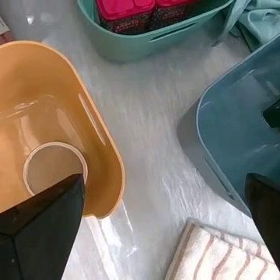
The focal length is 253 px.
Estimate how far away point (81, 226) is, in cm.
34.6
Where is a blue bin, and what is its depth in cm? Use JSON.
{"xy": [241, 140], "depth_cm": 39.3}
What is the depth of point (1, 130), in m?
0.33
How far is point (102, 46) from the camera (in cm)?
30.5
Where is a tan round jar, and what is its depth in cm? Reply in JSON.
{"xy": [54, 168], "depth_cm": 24.0}
